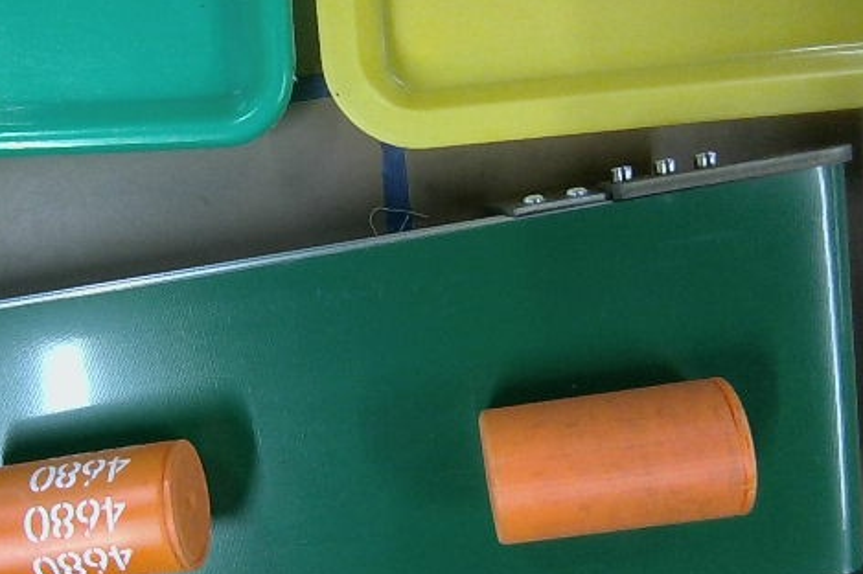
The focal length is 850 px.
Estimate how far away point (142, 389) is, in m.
0.313
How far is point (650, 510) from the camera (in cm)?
27.9
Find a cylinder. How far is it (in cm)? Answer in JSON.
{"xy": [661, 455], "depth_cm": 27.4}
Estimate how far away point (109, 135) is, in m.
0.334
